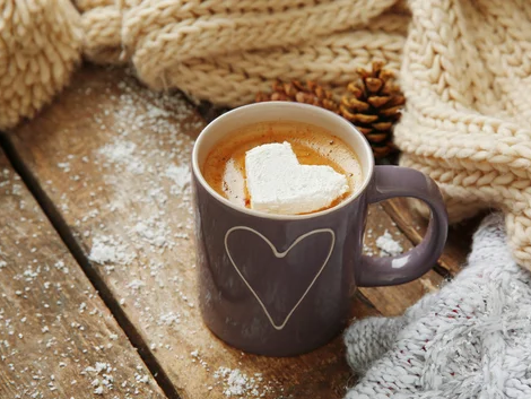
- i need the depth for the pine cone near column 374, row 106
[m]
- about 0.608 m
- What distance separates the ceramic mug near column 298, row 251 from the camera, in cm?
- about 50.1 cm
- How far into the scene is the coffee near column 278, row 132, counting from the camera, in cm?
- about 54.6 cm
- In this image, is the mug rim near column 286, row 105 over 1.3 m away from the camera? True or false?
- false
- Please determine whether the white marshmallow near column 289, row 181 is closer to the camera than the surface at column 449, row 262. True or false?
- true
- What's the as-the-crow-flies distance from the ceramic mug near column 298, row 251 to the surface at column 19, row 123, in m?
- about 0.224 m
